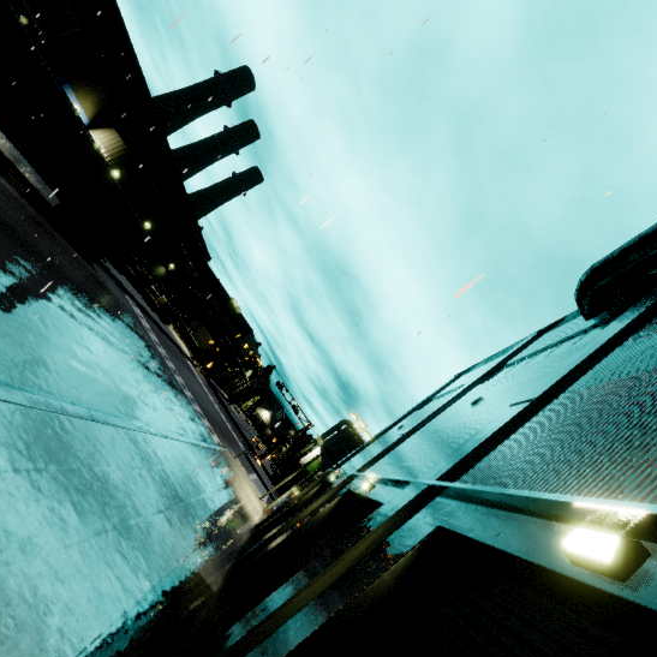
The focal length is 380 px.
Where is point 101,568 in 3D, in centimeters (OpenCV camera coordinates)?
(-347, 367, 557)

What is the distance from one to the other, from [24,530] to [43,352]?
5.87 m

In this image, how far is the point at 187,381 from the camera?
35.0 metres

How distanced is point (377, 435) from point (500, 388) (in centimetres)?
1174

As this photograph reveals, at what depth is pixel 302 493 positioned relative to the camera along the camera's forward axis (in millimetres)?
20626

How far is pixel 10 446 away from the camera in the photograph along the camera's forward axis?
5362 mm

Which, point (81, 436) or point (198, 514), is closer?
point (81, 436)

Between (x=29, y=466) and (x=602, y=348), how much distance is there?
391 inches

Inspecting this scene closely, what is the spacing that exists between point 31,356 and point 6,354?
105 cm

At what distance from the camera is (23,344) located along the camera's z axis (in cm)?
842

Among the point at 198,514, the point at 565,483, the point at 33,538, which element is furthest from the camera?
the point at 198,514

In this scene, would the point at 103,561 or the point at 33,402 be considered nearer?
the point at 103,561

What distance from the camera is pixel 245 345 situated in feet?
217

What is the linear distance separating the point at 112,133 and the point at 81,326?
28.5m

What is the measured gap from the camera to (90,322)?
15.1 metres

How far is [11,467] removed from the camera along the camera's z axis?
510 centimetres

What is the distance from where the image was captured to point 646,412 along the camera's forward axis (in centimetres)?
432

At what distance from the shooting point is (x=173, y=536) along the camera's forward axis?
8916 mm

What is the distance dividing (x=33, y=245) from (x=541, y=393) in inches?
670

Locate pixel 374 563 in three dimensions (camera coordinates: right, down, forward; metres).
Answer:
(0.63, 3.32, 5.28)

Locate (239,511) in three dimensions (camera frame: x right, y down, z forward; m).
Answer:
(-4.45, 9.13, 18.56)

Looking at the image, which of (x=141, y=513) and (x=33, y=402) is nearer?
(x=33, y=402)

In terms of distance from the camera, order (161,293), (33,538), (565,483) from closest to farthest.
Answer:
(565,483) < (33,538) < (161,293)
